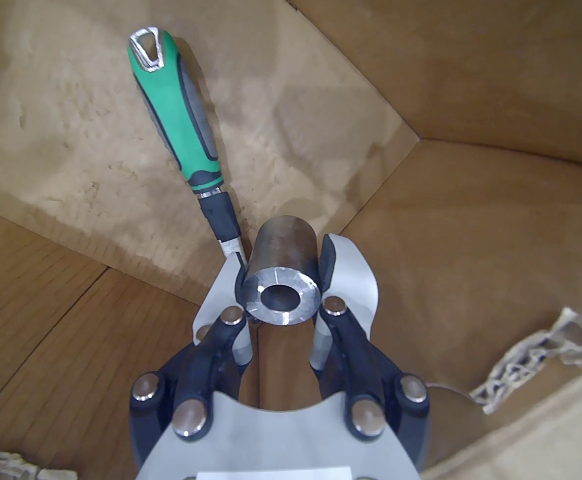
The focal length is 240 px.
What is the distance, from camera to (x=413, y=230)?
0.148 meters

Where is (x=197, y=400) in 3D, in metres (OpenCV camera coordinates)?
(-0.025, 0.043, 0.062)

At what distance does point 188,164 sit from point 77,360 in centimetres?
12.9

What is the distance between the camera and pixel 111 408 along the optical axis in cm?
12.2

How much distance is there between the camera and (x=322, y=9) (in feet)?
0.390

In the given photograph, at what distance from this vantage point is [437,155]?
0.160 metres

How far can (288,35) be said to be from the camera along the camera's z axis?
140mm

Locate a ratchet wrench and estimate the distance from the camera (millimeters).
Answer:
(179, 116), 132 millimeters

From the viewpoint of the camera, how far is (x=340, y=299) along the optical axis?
0.086 m

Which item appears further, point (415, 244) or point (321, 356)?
point (415, 244)

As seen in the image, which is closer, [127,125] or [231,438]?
[231,438]

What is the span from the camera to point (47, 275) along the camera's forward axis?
150 millimetres

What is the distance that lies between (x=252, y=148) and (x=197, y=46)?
67 mm

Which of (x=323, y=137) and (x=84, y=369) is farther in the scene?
(x=323, y=137)

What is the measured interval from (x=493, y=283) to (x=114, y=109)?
22.7 cm

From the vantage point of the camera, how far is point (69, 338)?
13.3 cm

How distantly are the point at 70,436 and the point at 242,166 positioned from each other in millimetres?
176

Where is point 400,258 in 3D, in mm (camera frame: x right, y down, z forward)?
(66, 12, 146)
